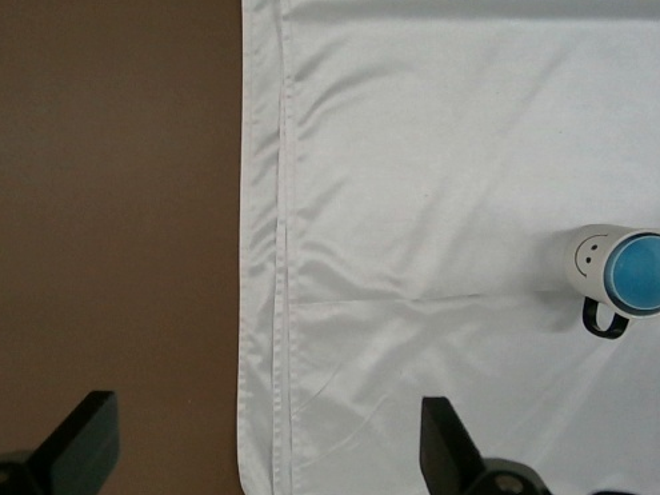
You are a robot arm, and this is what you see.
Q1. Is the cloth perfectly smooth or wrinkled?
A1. The cloth is wrinkled, with visible creases.

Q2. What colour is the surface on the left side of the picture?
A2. The surface on the left is brown.

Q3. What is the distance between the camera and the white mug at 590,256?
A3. 0.565 metres

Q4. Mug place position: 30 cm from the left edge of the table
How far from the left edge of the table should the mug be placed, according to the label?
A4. 30 cm

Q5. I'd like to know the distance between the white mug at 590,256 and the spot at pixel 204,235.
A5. 0.425 metres

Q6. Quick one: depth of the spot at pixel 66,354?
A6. 0.606 metres

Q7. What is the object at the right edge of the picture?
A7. It is a mug with a smiley face on it.

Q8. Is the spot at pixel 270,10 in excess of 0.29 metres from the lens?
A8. yes

